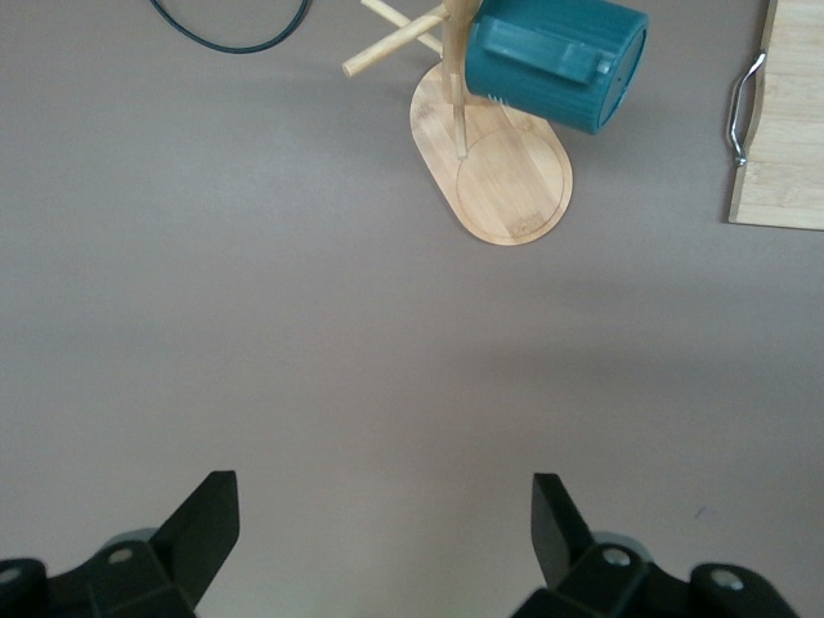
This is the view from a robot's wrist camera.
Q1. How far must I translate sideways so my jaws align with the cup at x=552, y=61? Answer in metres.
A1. 0.092 metres to the right

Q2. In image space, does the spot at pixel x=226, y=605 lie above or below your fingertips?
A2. Below

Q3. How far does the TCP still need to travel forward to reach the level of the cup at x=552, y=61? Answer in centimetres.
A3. Approx. 15.2 centimetres

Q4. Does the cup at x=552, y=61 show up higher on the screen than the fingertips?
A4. Yes

